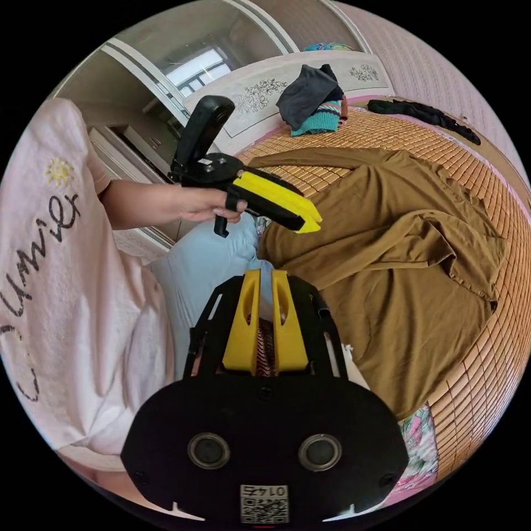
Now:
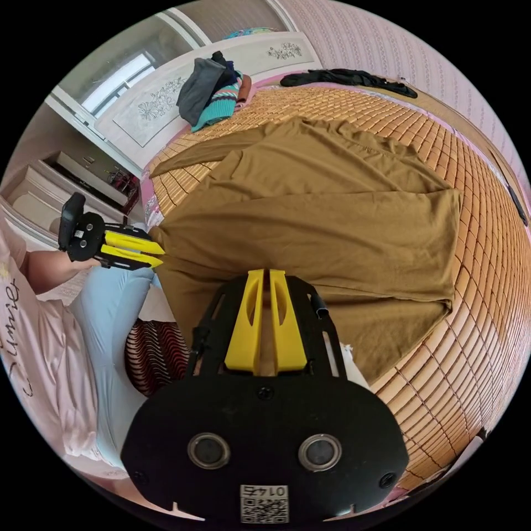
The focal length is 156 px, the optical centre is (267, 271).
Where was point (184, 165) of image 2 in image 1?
[299, 164]
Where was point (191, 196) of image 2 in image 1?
[322, 194]
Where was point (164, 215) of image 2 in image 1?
hidden
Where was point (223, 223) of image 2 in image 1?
[371, 223]
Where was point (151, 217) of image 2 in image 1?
hidden
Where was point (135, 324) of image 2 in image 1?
hidden
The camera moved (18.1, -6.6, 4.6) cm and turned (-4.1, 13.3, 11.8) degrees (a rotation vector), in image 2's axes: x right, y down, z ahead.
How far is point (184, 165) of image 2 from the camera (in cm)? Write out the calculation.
Match in image 1: (299, 164)
Lens distortion: too large to triangulate
Depth: about 37.1 cm
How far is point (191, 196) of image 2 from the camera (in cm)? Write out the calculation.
Match in image 1: (322, 194)
Lens distortion: too large to triangulate
Depth: about 29.2 cm
